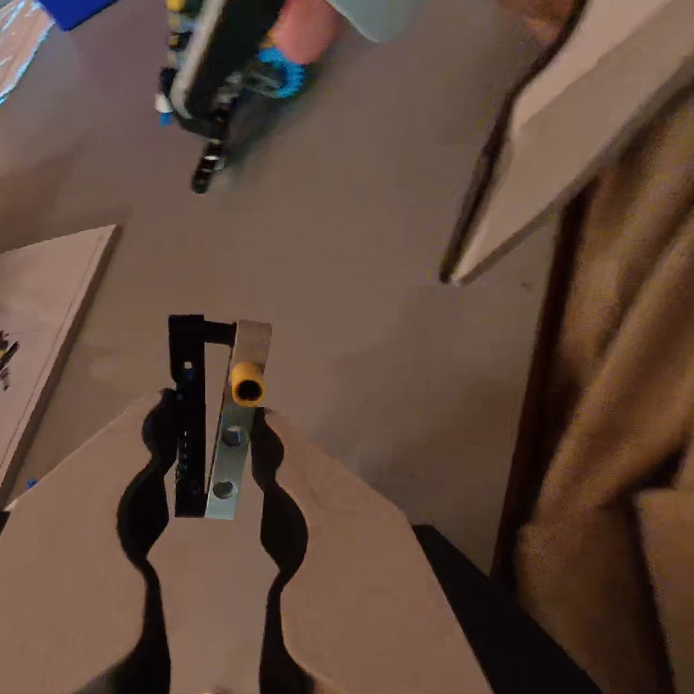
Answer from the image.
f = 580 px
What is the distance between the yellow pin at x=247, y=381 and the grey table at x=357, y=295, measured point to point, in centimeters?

9.2 cm

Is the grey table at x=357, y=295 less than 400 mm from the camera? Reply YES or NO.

YES

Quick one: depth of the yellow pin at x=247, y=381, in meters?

0.121 m

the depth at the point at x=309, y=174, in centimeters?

25.6 cm

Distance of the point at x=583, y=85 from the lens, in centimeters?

10.7 cm

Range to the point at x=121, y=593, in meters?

0.070 m

